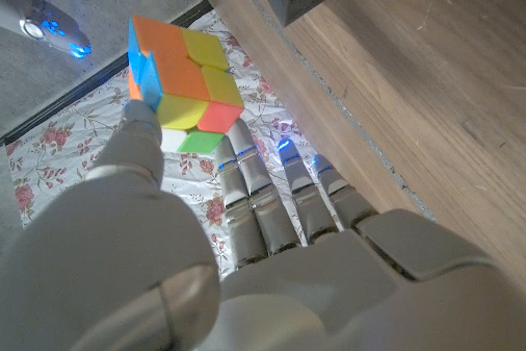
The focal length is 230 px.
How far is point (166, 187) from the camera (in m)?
0.632
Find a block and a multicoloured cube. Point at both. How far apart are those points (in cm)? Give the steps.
Block: pixel (201, 141), depth ≈ 14.3 cm
Multicoloured cube: pixel (180, 78), depth ≈ 11.3 cm
Offset in the image plane ≈ 2.2 cm
Depth offset = 14.3 − 11.3 = 3.0 cm
Distance = √(offset in the image plane² + depth offset²) = √(2.2² + 3.0²) = 3.7 cm
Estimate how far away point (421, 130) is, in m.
0.220
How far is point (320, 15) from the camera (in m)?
0.261
